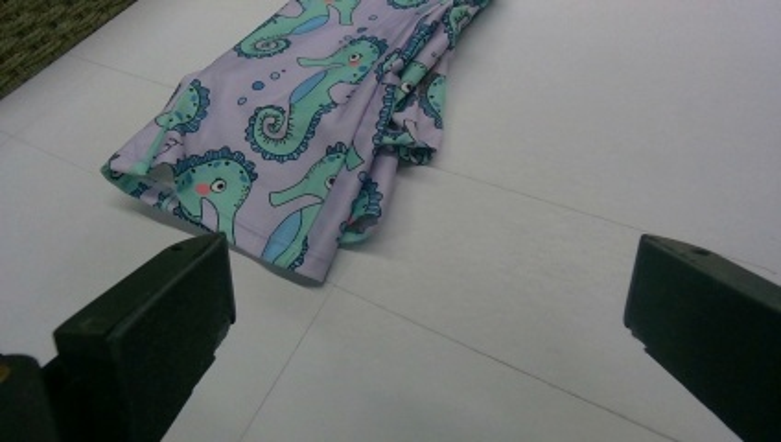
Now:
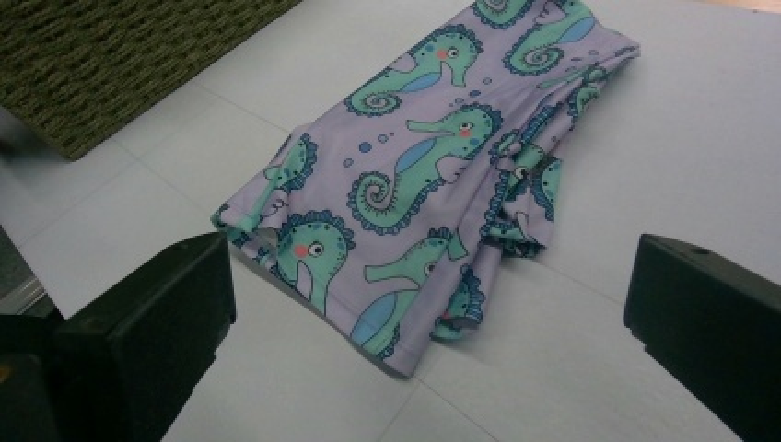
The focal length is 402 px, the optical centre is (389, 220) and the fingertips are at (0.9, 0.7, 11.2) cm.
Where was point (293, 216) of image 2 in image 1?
[191, 157]
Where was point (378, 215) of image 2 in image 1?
[277, 145]
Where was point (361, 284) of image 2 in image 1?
[268, 209]
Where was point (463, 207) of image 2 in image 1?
[355, 122]
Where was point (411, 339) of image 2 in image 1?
[319, 247]
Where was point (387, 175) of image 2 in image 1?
[282, 107]
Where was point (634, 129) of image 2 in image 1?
[508, 47]
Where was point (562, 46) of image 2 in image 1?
out of view
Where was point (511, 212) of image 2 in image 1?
[400, 121]
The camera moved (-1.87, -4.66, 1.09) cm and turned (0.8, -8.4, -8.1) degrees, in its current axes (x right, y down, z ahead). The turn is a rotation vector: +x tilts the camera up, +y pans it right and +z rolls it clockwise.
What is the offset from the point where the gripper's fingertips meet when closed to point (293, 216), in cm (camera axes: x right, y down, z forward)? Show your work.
Same point in image 1: (191, 157)
Lens distortion: small
With the camera's turn undone = (191, 157) rotated by (-0.8, 8.4, 8.1) degrees = (270, 144)
Disparity in y = 144 - 216 = -72 px
Pixels from centre = 144 - 220 = -76 px
Depth = (focal length * move down - pixels from centre * move ahead) / disparity = (402 * (-4.66) - (-76) * 1.09) / (-72) = (-1873.32 - (-82.84)) / (-72) = -1790.48 / (-72) = 24.9 cm
Right of the camera = (x - centre x) * depth / focal length = (293 - 389) * 24.9 / 402 = -5.9 cm
Down from the camera = (y - centre y) * depth / focal length = (216 - 220) * 24.9 / 402 = -0.2 cm
Offset = (right, down, depth) - fingertips = (-5.9, -0.2, 24.9) - (0.9, 0.7, 11.2) = (-6.8, -0.9, 13.7) cm
Between the fingers? no
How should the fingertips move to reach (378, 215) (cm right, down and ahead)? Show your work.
Same point in image 1: (277, 145)
Lens distortion: small
With the camera's turn undone = (277, 145) rotated by (-0.8, 8.4, 8.1) degrees = (349, 142)
Disparity in y = 142 - 215 = -73 px
Pixels from centre = 142 - 220 = -78 px
Depth = (focal length * move down - pixels from centre * move ahead) / disparity = (402 * (-4.66) - (-78) * 1.09) / (-73) = (-1873.32 - (-85.02)) / (-73) = -1788.3 / (-73) = 24.5 cm
Right of the camera = (x - centre x) * depth / focal length = (378 - 389) * 24.5 / 402 = -0.7 cm
Down from the camera = (y - centre y) * depth / focal length = (215 - 220) * 24.5 / 402 = -0.3 cm
Offset = (right, down, depth) - fingertips = (-0.7, -0.3, 24.5) - (0.9, 0.7, 11.2) = (-1.6, -1.0, 13.3) cm
Between the fingers? no
